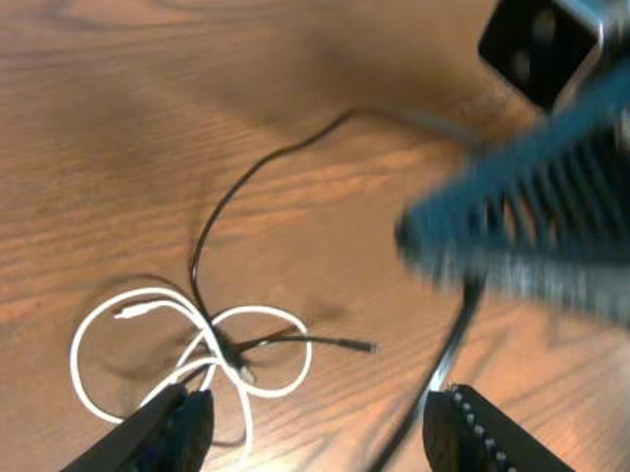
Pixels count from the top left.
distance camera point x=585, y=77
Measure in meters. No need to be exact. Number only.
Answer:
0.16
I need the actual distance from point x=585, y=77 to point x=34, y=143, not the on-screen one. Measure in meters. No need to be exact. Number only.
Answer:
0.39
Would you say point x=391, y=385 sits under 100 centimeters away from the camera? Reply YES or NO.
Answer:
YES
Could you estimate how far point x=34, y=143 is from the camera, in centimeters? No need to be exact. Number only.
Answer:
39
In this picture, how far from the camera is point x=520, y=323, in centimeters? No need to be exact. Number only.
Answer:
47
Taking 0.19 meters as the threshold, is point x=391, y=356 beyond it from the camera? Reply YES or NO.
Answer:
YES
